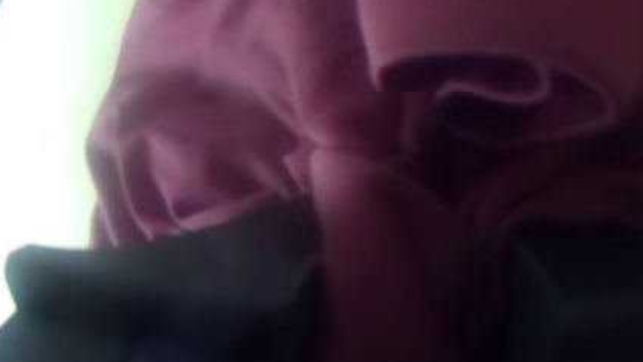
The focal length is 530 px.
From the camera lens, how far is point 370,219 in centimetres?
8.1

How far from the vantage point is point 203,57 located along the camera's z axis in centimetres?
16.6

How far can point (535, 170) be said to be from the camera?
8.1 cm

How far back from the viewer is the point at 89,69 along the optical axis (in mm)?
334

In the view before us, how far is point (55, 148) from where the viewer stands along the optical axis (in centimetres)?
35.1

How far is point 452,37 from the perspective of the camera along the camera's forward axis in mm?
72

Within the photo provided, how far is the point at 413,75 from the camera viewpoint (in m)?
0.079

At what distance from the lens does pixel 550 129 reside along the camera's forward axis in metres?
0.077

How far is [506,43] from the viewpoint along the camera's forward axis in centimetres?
6.9
